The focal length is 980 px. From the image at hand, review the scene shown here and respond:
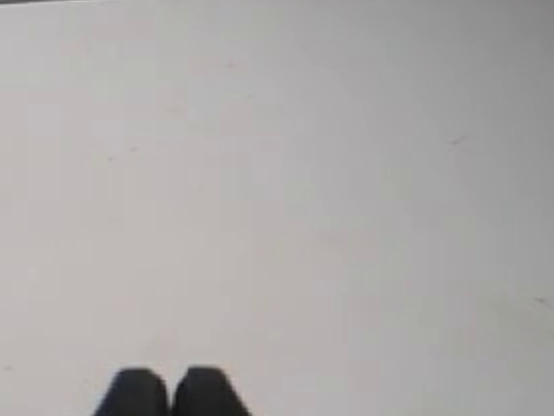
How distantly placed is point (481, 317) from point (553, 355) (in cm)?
3.1

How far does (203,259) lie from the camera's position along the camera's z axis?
0.433 metres

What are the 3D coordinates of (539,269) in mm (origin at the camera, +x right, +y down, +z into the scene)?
(109, 26, 434)

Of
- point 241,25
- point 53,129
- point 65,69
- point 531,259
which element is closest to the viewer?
point 531,259

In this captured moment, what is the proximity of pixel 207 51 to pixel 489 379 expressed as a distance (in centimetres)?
29.9

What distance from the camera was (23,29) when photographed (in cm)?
62.8

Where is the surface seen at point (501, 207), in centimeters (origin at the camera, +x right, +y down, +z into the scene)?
(10.2, 0.0, 47.1)

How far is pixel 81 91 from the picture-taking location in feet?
1.838

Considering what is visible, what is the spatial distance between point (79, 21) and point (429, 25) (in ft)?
0.729

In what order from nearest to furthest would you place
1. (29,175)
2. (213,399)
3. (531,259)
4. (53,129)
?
(213,399), (531,259), (29,175), (53,129)

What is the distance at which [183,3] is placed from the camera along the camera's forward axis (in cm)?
66.1

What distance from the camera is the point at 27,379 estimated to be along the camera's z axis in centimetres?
36.9

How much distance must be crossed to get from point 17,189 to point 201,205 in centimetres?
9.2

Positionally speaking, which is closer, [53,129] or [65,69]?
[53,129]

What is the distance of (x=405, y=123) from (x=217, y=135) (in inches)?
3.90

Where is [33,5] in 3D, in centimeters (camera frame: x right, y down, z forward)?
(-16.5, -13.8, 65.8)

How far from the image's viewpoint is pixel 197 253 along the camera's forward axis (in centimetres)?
43.7

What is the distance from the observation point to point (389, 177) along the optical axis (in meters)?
0.491

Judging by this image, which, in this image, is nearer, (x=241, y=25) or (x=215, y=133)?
(x=215, y=133)

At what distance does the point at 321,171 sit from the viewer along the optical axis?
0.493 metres

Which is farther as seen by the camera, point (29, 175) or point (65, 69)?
point (65, 69)

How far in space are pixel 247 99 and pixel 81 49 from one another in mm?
122

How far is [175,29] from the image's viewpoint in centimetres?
62.9
